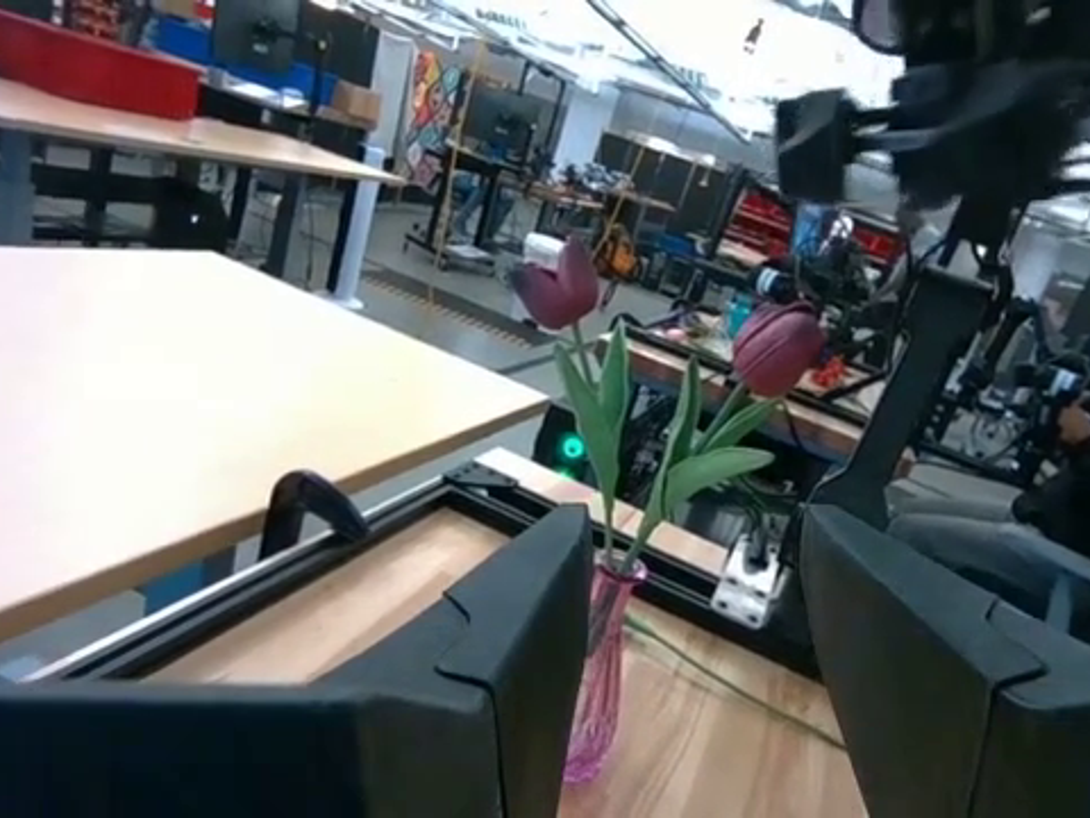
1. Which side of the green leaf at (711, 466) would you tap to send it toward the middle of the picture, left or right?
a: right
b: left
a: right
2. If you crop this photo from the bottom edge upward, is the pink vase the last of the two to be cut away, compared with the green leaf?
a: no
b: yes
a: no
